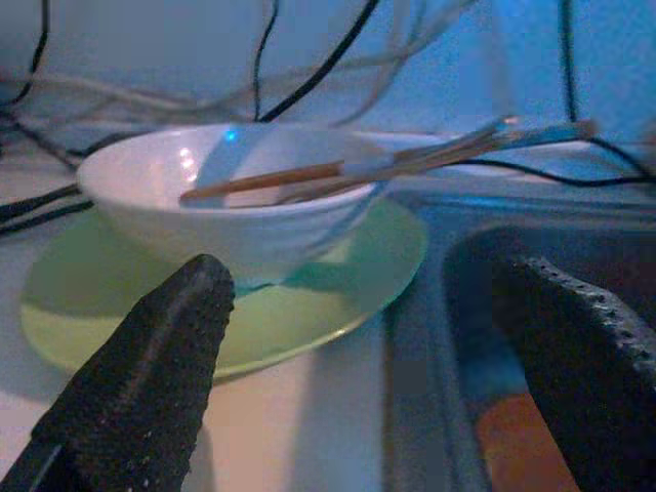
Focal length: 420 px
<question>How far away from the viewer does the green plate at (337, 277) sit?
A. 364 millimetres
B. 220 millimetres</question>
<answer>B.</answer>
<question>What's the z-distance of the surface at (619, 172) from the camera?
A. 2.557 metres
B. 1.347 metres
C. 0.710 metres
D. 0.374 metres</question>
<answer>D.</answer>
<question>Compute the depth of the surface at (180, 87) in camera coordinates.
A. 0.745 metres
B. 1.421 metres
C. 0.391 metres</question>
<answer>C.</answer>
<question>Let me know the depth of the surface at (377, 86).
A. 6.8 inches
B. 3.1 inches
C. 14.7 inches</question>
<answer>C.</answer>
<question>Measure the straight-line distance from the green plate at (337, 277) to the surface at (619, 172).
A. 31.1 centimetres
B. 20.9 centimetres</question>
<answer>A.</answer>
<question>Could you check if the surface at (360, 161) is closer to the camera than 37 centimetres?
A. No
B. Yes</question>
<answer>B.</answer>
